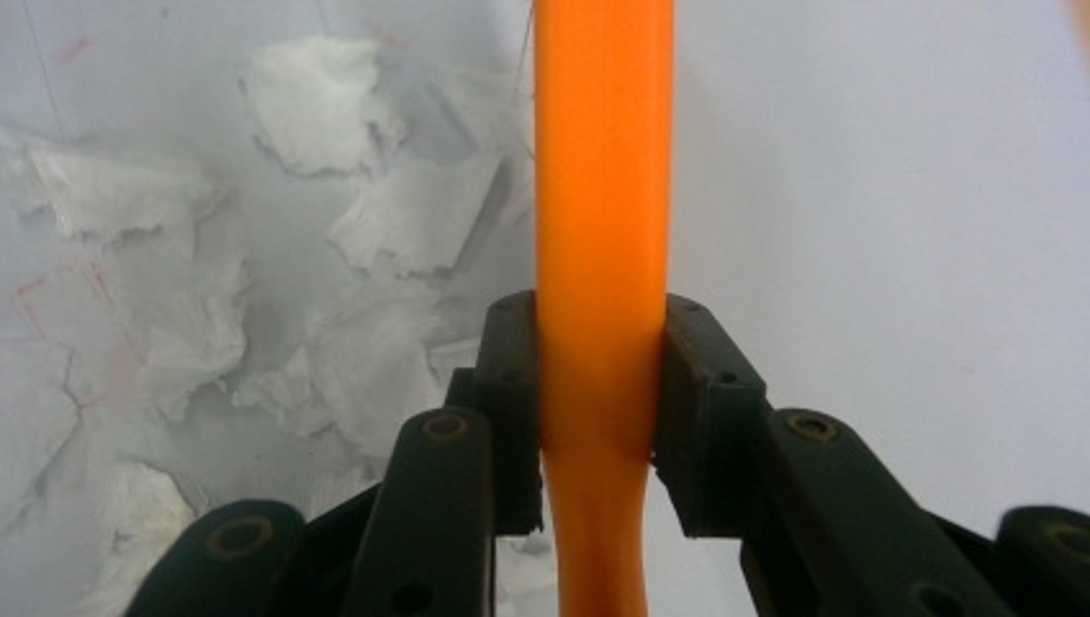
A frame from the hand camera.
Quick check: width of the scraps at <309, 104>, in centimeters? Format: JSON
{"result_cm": 4.1}
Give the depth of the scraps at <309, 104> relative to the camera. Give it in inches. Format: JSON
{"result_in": 7.6}
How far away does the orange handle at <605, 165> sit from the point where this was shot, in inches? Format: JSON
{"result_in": 3.3}
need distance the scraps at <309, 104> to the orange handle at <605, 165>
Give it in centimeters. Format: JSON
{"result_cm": 15.0}
